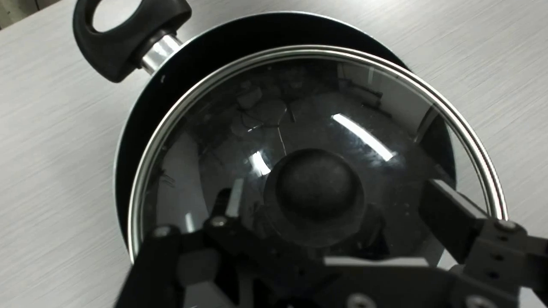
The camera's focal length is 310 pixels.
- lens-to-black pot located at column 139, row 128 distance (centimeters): 21.8
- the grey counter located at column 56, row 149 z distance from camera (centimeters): 30.5
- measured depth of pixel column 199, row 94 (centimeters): 23.0
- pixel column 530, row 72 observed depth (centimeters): 36.3
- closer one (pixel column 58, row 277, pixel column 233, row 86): pixel column 233, row 86
